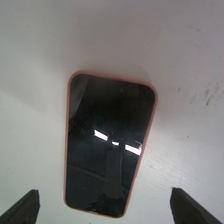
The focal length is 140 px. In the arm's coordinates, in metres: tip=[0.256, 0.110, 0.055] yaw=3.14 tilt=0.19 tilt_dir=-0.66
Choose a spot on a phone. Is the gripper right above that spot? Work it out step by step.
Phone: pixel (108, 142)
Spot straight below the gripper: (111, 157)
Error right in the image: about -0.004 m
Error up in the image: about 0.015 m
Image right, in the arm's axes = (cos(yaw), sin(yaw)) = (cos(3.14), sin(3.14)) = (-1.000, 0.002)
Image up, in the arm's axes = (-sin(yaw), cos(yaw)) = (-0.002, -1.000)
Move = error right * image right + error up * image up = -0.004 * (-1.000, 0.002) + 0.015 * (-0.002, -1.000) = (0.004, -0.015) m
Goal = tip + move = (0.256, 0.110) + (0.004, -0.015) = (0.260, 0.095) m
Distance to move = sqrt(0.004^2 + (-0.015)^2) = 0.016 m
Lined up (within 0.02 m)? 0.016 < 0.02, so yes
